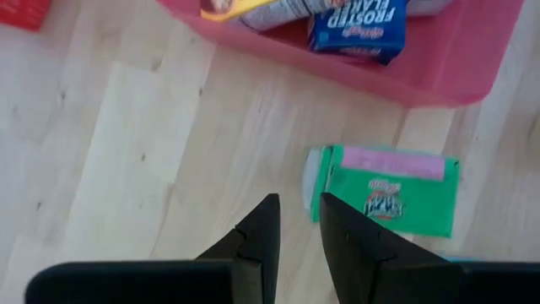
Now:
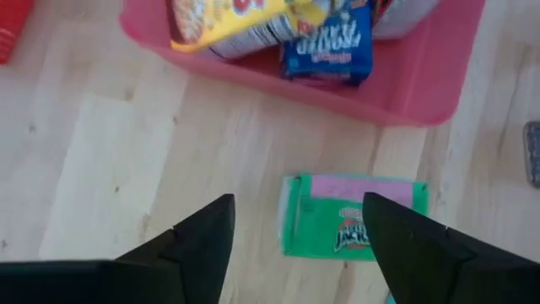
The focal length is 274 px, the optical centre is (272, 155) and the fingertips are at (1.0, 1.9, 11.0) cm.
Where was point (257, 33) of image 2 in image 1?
[290, 3]
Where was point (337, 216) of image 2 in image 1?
[366, 188]
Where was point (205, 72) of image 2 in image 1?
[233, 43]
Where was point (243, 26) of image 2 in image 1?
out of view
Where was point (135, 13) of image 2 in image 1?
out of view
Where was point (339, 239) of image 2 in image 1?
[367, 210]
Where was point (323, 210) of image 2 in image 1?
[352, 181]
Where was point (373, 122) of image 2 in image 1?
[400, 100]
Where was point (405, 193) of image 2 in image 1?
[437, 168]
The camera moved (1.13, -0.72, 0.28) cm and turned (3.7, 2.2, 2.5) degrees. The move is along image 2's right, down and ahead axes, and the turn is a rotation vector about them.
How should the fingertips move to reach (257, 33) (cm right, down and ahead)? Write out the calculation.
Same point in image 1: (290, 3)
Lens distortion: small
Corrected for the turn = (290, 3) rotated by (-3.7, -2.2, -2.5) degrees = (273, 25)
Shift in x = 273 − 257 = 16 px
Pixels from centre = 273 − 272 = 1 px
Depth = (focal length × move right − pixels from centre × move ahead) / shift = (274 × 1.13 − 1 × 0.28) / 16 = (309.62 − 0.28) / 16 = 309.34 / 16 = 19.3 cm
Right of the camera = (x − centre x) × depth / focal length = (257 − 272) × 19.3 / 274 = -1.1 cm
Down from the camera = (y − centre y) × depth / focal length = (33 − 155) × 19.3 / 274 = -8.6 cm
Offset = (right, down, depth) − fingertips = (-1.1, -8.6, 19.3) − (1.0, 1.9, 11.0) = (-2.1, -10.5, 8.3) cm
Between the fingers? no
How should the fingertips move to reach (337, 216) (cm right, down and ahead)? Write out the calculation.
Same point in image 1: (366, 188)
Lens distortion: small
Corrected for the turn = (366, 188) rotated by (-3.7, -2.2, -2.5) degrees = (357, 202)
Shift in x = 357 − 337 = 20 px
Pixels from centre = 357 − 272 = 85 px
Depth = (focal length × move right − pixels from centre × move ahead) / shift = (274 × 1.13 − 85 × 0.28) / 20 = (309.62 − 23.8) / 20 = 285.82 / 20 = 14.3 cm
Right of the camera = (x − centre x) × depth / focal length = (337 − 272) × 14.3 / 274 = 3.4 cm
Down from the camera = (y − centre y) × depth / focal length = (216 − 155) × 14.3 / 274 = 3.2 cm
Offset = (right, down, depth) − fingertips = (3.4, 3.2, 14.3) − (1.0, 1.9, 11.0) = (2.4, 1.3, 3.3) cm
Between the fingers? no
